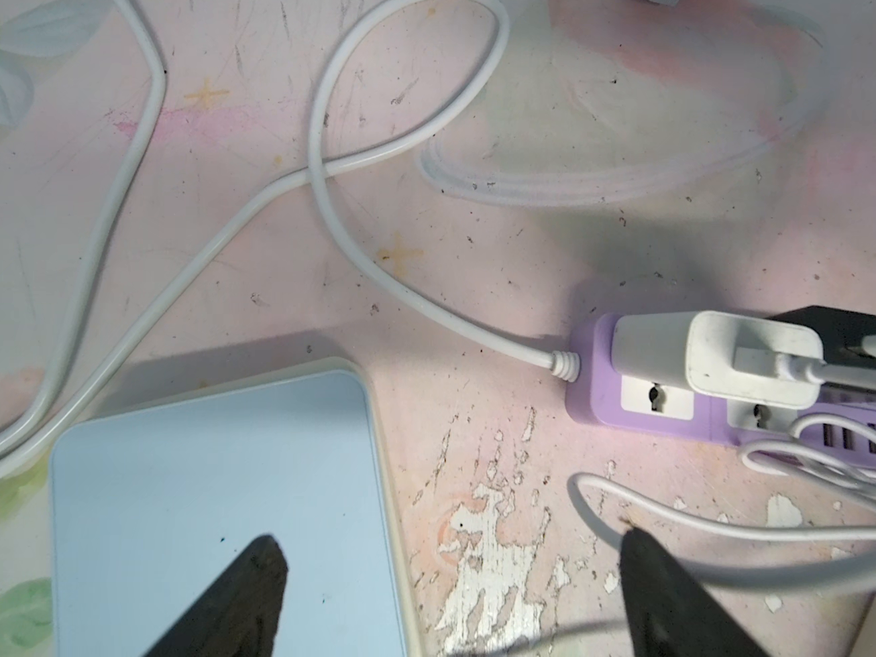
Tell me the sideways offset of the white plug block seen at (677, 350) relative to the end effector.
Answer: Probably 3.0in to the right.
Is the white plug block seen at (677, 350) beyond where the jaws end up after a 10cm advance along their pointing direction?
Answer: Nope
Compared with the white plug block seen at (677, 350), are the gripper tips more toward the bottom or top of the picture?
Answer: The gripper tips are closer to the bottom edge than the white plug block seen at (677, 350).
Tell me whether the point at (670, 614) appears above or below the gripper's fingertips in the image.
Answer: In the image, the point at (670, 614) is below the gripper's fingertips.
